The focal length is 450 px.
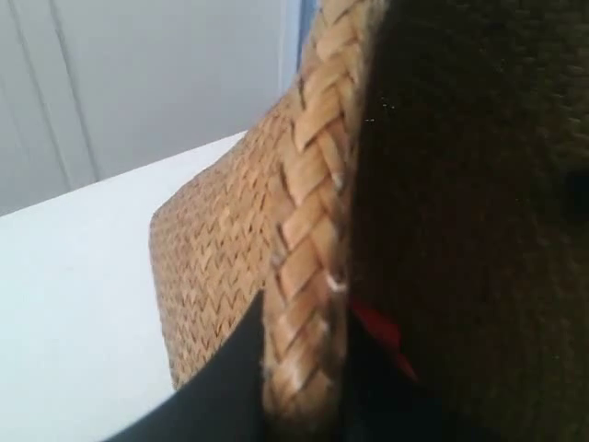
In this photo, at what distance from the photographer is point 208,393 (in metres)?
0.07

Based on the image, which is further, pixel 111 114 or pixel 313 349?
pixel 111 114

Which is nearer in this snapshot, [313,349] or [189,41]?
[313,349]

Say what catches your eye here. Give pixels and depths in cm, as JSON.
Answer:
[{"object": "pale wall", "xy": [139, 83], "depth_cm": 63.7}]

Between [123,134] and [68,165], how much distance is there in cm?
8.6

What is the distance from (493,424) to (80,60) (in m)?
0.58

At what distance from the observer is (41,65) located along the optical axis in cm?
55.2

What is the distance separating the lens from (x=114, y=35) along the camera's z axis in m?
0.58

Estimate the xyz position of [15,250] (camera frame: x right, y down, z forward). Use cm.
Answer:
(-35.4, 6.3, 58.3)

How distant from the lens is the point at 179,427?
61 mm

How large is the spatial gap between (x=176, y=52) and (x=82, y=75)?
130 millimetres

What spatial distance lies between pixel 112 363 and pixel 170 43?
418mm

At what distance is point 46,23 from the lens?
530 millimetres

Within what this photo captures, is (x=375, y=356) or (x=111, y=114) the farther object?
(x=111, y=114)

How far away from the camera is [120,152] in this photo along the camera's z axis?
67.7 cm

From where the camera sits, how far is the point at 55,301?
51.7cm

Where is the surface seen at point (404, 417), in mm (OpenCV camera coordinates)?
(16, 30, 64)

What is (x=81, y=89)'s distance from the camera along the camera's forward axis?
1.947 ft
